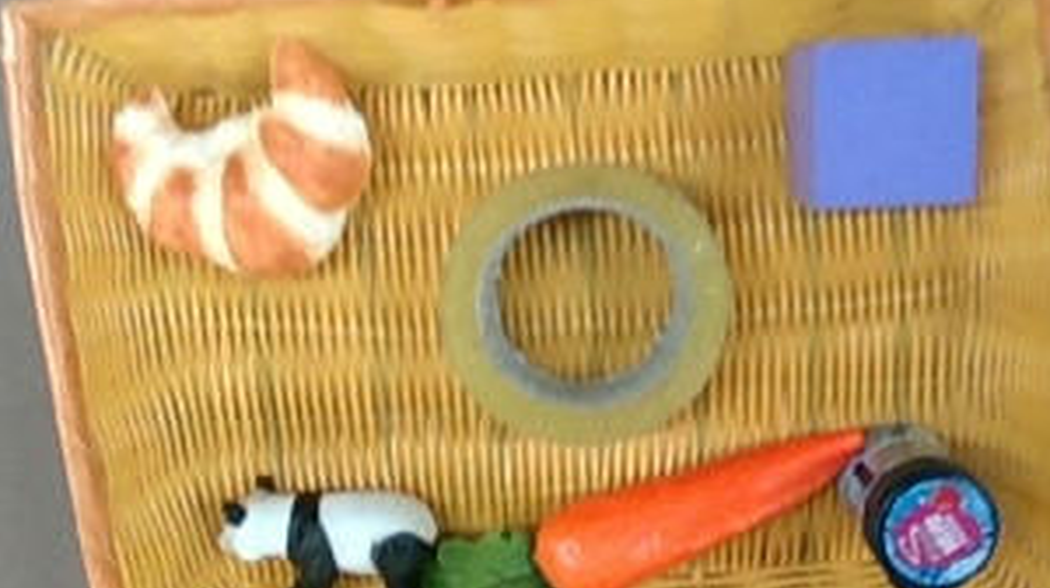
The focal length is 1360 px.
If the basket near 201,379 rested centered on top of the tape, would it hide the tape from a camera looking straight down?
Options: yes | no
yes
If you counted objects on each side of the photo's vertical midline, which side's count, right or left, would include the basket near 201,379?
Options: right | left
left
Would someone be mistaken to describe the basket near 201,379 as smaller than the tape?
Options: yes | no
yes
